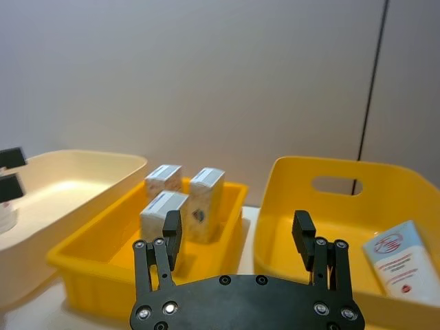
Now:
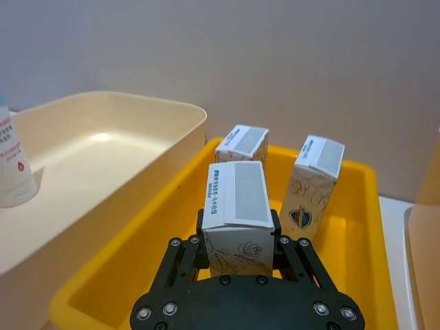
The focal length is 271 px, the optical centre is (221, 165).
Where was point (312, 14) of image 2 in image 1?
[206, 97]
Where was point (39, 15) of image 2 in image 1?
[19, 96]
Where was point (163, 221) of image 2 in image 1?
[112, 224]
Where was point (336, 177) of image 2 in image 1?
[211, 186]
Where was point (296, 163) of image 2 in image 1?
[191, 181]
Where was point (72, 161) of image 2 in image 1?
[41, 203]
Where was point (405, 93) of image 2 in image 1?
[265, 140]
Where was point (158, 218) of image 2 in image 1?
[109, 221]
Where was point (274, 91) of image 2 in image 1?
[191, 143]
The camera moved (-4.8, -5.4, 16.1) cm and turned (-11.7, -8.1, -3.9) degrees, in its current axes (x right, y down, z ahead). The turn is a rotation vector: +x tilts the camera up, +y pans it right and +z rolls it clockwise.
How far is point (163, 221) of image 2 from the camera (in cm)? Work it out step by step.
In image 1: (112, 224)
Lens distortion: small
With the camera's turn undone = (112, 224) rotated by (11.7, 8.1, 3.9) degrees = (154, 161)
Shift in y = 161 − 221 = -60 px
Pixels from centre = 161 − 165 = -4 px
Depth = (focal length × move down − pixels from centre × move ahead) ÷ shift = (271 × (-5.4) − (-4) × 16.1) ÷ (-60) = (-1463.4 − (-64.4)) ÷ (-60) = -1399 ÷ (-60) = 23.3 cm
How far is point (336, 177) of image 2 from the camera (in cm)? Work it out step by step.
In image 1: (211, 186)
Lens distortion: small
With the camera's turn undone = (211, 186) rotated by (11.7, 8.1, 3.9) degrees = (250, 131)
Shift in x = 250 − 336 = -86 px
Pixels from centre = 250 − 221 = 29 px
Depth = (focal length × move right − pixels from centre × move ahead) ÷ shift = (271 × (-4.8) − 29 × 16.1) ÷ (-86) = (-1300.8 − 466.9) ÷ (-86) = -1767.7 ÷ (-86) = 20.6 cm
